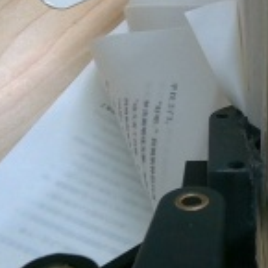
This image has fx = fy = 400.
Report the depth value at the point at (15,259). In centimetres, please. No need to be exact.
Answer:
Around 18 cm.
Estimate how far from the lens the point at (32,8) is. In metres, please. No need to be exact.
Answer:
Around 0.25 m.
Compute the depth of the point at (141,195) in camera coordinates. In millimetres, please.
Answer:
Around 216 mm.
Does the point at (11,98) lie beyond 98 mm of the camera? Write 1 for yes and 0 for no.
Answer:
1
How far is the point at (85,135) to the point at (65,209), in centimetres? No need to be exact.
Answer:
Around 4 cm.
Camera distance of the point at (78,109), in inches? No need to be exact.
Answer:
Around 9 in.
